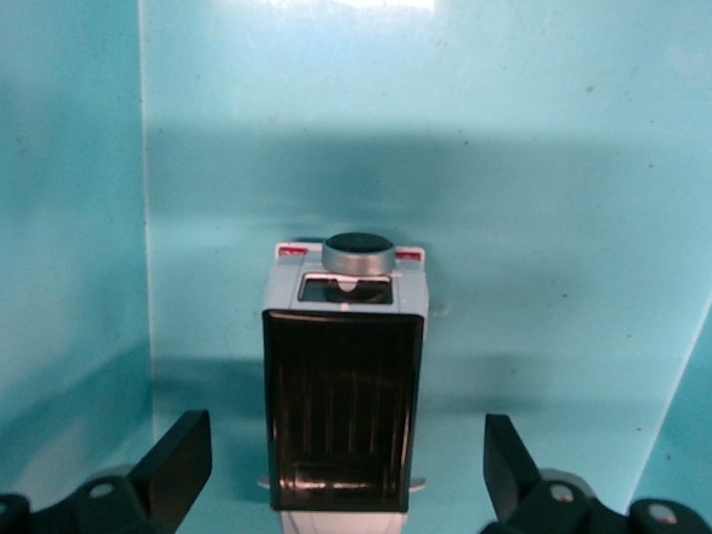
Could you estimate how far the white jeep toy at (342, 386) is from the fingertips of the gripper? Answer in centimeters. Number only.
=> 4.0
